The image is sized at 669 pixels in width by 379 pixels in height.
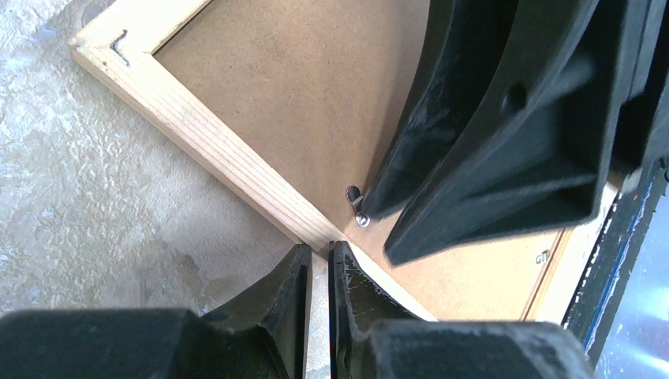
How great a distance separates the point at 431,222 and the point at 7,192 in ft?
0.459

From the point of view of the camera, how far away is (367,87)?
164 mm

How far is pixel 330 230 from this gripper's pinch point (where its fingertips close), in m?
0.009

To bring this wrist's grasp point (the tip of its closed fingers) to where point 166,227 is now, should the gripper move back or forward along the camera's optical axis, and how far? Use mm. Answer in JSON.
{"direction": "back", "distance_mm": 19}

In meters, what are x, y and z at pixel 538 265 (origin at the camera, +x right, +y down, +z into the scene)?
(0.169, 0.062, 0.285)

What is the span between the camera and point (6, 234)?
4.08 inches

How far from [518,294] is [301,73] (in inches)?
9.56

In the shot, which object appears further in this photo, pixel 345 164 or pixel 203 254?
pixel 345 164

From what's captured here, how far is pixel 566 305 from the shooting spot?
0.356m

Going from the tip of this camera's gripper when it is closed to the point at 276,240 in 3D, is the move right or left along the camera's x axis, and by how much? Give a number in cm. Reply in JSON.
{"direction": "left", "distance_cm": 2.1}

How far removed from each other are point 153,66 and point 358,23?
94 millimetres

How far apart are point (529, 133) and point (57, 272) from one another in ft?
0.539

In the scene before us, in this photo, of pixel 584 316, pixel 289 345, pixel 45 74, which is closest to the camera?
pixel 289 345

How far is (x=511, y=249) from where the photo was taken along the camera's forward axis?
25.9 centimetres

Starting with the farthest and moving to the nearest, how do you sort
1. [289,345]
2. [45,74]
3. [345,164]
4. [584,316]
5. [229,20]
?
[584,316] → [345,164] → [229,20] → [45,74] → [289,345]

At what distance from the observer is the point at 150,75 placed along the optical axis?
4.12 inches

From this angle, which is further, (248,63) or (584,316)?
(584,316)

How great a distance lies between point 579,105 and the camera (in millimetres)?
100

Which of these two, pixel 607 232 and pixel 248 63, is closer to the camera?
pixel 248 63

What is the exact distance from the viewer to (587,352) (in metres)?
0.384

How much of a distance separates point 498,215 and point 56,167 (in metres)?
0.159

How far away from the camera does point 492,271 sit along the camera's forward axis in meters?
0.246

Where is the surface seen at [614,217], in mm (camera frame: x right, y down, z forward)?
(333, 30, 405)

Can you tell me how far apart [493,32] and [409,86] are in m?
0.057

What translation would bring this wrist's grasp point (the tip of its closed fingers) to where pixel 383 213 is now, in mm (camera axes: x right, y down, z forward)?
(29, -15, 19)

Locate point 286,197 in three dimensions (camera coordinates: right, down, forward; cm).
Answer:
(-2.1, 0.2, 13.5)

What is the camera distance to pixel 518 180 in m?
0.121
